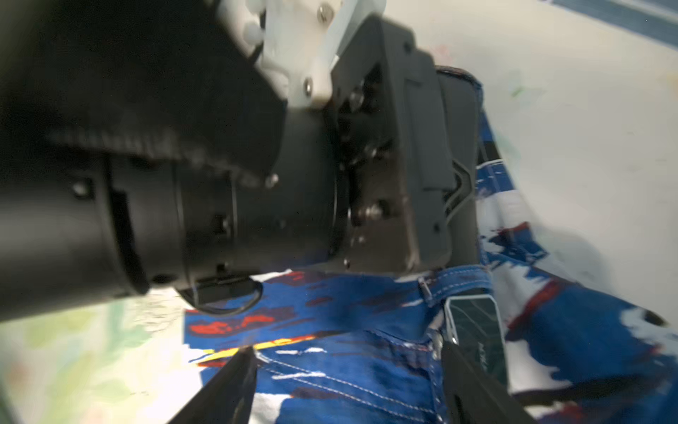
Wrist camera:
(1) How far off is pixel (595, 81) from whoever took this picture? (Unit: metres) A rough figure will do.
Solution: 0.25
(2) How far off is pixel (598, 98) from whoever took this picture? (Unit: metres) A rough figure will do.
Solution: 0.25
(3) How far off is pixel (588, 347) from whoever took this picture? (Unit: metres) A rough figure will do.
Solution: 0.13
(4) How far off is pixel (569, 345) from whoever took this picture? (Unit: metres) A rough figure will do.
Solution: 0.14
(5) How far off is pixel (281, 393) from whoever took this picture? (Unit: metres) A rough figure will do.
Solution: 0.15
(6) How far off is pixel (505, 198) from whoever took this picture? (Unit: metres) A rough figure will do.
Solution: 0.22
